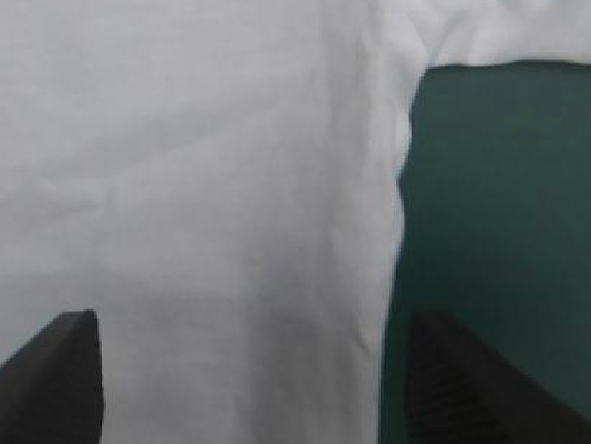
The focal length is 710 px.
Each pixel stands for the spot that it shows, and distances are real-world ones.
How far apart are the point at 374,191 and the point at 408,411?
5.1 cm

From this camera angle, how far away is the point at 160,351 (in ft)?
0.543

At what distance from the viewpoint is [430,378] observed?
111 millimetres

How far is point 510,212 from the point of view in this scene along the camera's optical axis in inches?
6.29

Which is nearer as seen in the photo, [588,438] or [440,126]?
[588,438]

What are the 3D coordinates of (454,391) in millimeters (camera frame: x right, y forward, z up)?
(22, 101, -23)

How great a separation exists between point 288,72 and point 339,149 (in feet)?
0.069

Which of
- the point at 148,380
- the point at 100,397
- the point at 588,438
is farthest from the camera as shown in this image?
the point at 148,380

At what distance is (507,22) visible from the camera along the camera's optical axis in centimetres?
15.6

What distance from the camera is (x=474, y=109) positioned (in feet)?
0.519

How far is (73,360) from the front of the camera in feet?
0.342

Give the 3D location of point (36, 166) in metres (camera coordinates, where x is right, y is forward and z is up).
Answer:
(-0.060, 0.159, 0.013)

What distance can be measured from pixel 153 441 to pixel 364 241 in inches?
2.68

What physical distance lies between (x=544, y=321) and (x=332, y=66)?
72mm

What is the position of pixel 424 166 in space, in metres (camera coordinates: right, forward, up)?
(0.029, 0.160, 0.012)

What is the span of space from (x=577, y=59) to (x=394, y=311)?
6.7cm

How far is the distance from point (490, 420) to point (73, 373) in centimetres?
5.8

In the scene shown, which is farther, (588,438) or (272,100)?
(272,100)

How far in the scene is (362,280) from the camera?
0.521ft

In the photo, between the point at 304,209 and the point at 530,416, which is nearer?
the point at 530,416

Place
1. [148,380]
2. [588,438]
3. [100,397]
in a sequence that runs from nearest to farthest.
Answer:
[588,438] → [100,397] → [148,380]

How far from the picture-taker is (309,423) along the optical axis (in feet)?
0.543

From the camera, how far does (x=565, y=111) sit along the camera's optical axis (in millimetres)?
157
